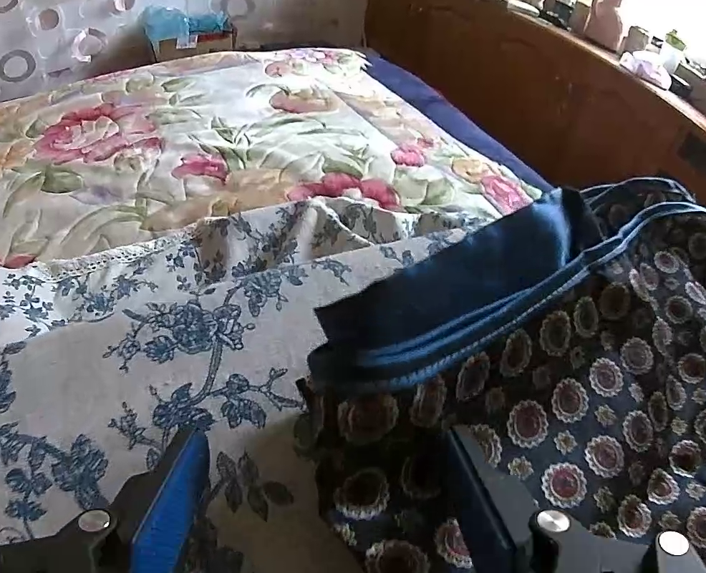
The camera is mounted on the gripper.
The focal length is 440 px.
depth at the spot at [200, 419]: 13.4 cm
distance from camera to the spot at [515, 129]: 144.2 cm
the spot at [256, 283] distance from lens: 17.8 cm
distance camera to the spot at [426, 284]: 11.6 cm
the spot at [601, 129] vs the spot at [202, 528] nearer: the spot at [202, 528]
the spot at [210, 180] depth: 67.6 cm
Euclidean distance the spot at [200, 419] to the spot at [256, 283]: 6.4 cm
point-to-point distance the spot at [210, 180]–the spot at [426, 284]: 63.6 cm
